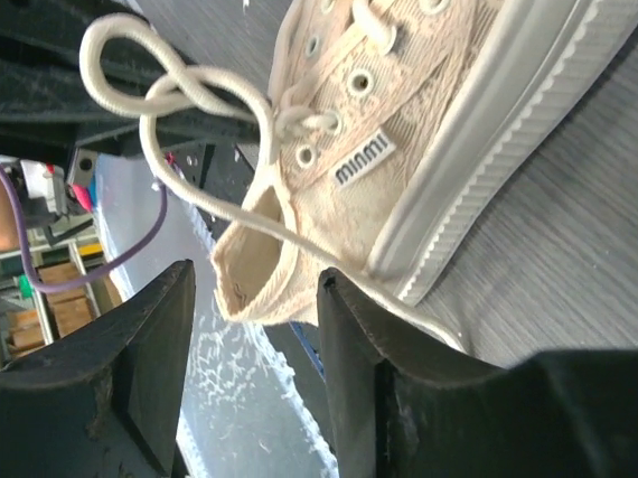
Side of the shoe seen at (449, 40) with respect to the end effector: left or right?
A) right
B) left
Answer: A) right
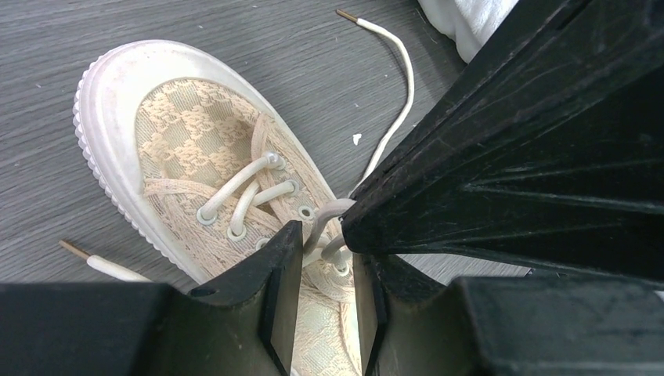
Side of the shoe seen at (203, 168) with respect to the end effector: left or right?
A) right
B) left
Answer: B) left
